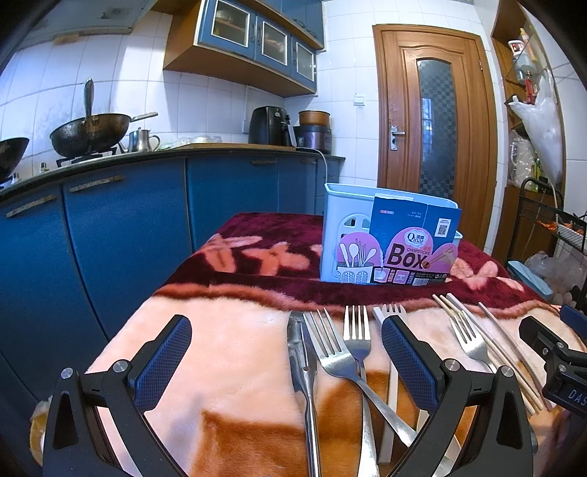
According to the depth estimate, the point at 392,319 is 9.9 cm from the camera.
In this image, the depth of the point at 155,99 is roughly 80.5 cm.
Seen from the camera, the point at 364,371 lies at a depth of 14.1 cm.
